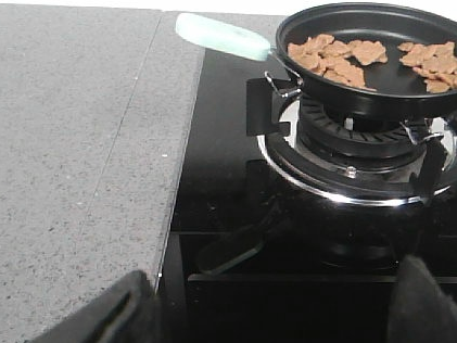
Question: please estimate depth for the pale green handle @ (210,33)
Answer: ~34 centimetres

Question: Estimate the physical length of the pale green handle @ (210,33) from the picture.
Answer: ~6 centimetres

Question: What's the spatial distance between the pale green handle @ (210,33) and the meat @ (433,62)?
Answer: ~18 centimetres

